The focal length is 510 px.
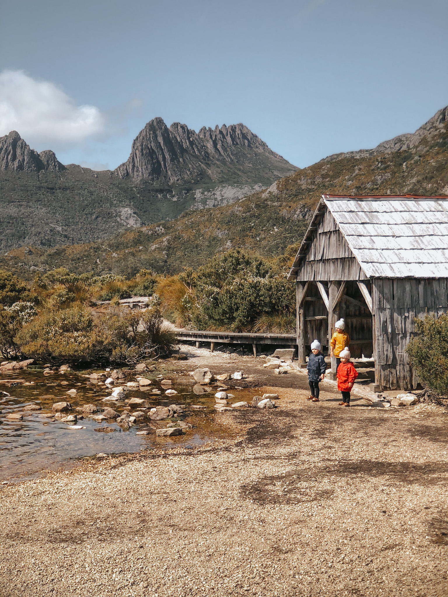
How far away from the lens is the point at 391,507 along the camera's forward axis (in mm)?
5570

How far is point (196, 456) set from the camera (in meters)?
7.88

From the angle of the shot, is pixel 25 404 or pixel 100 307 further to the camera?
pixel 100 307

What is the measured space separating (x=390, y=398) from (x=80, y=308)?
13567 millimetres

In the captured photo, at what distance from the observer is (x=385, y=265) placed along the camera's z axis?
38.9 feet

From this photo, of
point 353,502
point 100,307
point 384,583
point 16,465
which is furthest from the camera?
point 100,307

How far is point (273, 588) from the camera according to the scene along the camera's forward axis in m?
4.20

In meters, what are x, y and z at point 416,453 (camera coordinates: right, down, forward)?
(2.79, 2.25, 7.45)

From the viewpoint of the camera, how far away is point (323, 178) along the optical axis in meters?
78.4

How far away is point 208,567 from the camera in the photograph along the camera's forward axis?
452 cm

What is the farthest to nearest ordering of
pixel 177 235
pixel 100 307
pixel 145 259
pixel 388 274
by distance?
pixel 177 235 > pixel 145 259 > pixel 100 307 > pixel 388 274

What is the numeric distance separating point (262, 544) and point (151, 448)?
3963 millimetres

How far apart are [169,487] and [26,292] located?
23537mm

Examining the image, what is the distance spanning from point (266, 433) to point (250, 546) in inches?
168

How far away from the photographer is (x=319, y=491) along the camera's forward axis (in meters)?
6.16

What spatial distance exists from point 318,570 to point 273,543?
0.61 metres

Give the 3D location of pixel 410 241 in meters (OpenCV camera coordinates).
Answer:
(4.59, -1.41, 12.63)

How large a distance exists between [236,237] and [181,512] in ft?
207

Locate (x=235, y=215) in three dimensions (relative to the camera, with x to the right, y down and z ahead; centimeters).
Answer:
(178, -1251, 7719)

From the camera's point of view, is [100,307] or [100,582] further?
[100,307]

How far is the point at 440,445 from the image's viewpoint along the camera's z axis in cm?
777

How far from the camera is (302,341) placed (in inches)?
635

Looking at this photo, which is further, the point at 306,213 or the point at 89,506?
the point at 306,213
